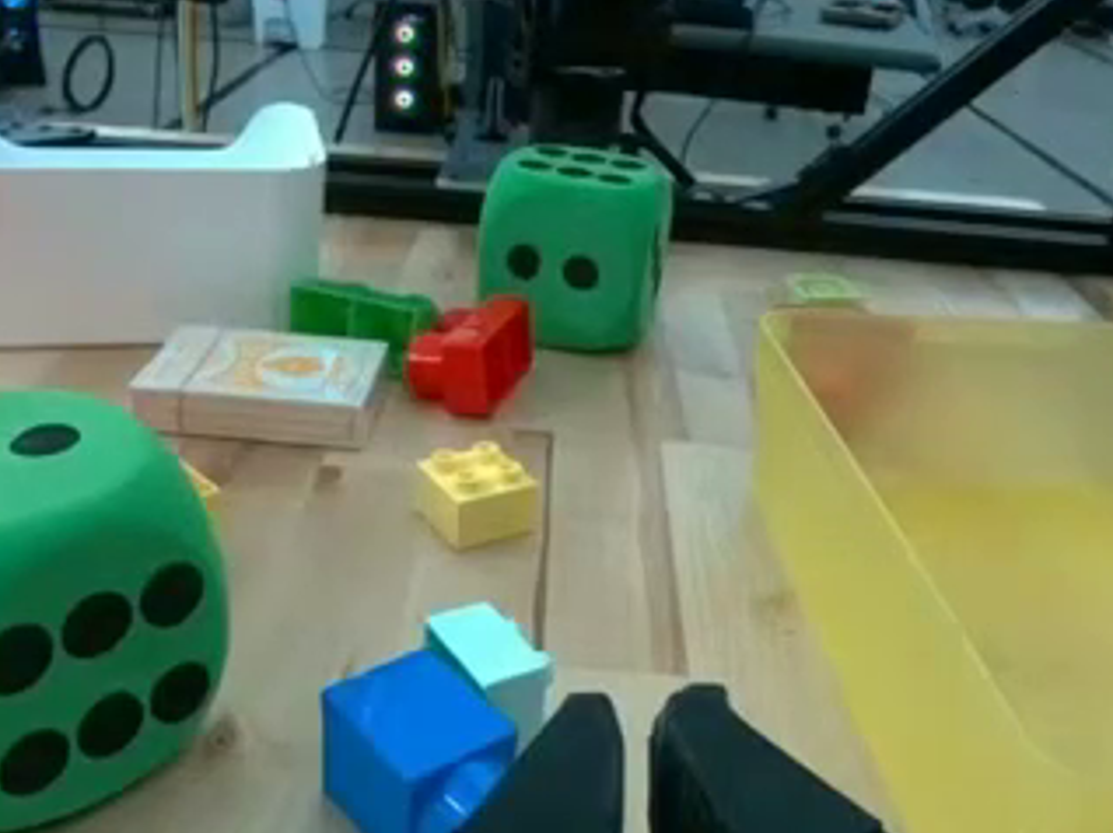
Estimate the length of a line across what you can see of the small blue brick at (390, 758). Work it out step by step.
Actual size ~ 4.2 cm
Opposite edges: (343, 806), (467, 682)
Apparent size = sqrt((467 - 343)**2 + (806 - 682)**2) = 175 px
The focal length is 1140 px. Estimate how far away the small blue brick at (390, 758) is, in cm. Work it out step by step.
Distance = focal length * actual size / apparent size = 1140 * 4.2 / 175 = 27.4 cm
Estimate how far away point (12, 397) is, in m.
0.285
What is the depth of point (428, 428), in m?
0.465
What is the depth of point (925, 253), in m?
0.709
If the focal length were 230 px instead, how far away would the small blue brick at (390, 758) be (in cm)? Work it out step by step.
Distance = focal length * actual size / apparent size = 230 * 4.2 / 175 = 5.5 cm
